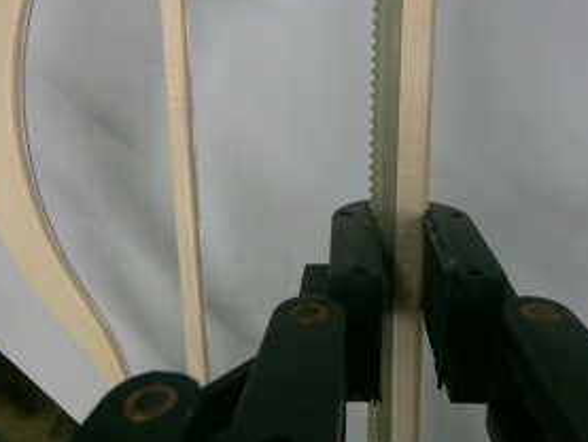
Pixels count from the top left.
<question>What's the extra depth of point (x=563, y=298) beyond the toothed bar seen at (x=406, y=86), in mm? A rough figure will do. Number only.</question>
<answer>46</answer>
